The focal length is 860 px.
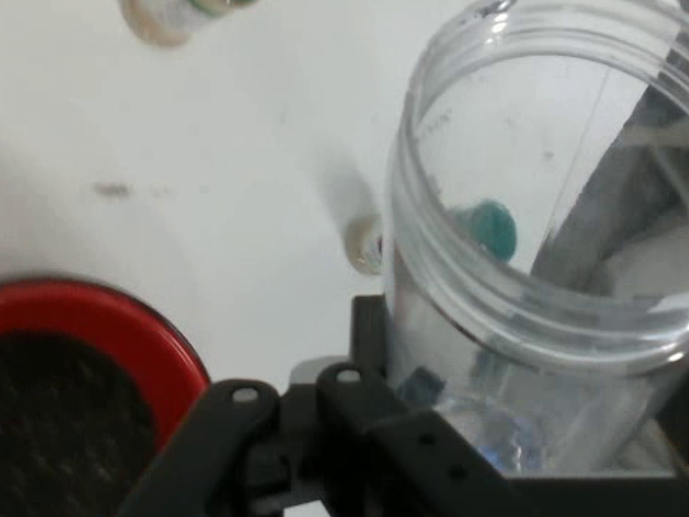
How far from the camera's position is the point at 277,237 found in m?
0.492

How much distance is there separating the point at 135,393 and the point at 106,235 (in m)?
0.081

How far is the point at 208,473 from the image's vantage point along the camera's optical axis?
11.9cm

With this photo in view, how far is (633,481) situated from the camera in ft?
0.389

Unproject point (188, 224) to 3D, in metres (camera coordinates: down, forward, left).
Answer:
(-0.018, 0.457, 0.082)

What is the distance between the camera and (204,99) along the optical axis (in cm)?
47.1

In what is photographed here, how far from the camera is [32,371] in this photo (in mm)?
378

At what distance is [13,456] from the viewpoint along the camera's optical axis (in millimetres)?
367

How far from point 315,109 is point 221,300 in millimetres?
133

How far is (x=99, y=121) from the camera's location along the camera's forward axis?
0.432 metres

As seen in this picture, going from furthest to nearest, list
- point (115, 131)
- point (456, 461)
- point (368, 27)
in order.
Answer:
point (368, 27) > point (115, 131) > point (456, 461)

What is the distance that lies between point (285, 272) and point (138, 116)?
0.387ft

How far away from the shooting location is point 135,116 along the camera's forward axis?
444 millimetres

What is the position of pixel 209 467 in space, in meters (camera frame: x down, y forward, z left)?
(0.029, 0.121, 0.018)

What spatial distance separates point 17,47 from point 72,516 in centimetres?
21.4

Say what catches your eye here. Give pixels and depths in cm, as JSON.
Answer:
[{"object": "red bowl", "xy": [56, 304], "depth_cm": 35.5}]

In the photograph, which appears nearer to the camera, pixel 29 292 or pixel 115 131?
pixel 29 292

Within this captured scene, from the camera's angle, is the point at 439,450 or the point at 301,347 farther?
the point at 301,347
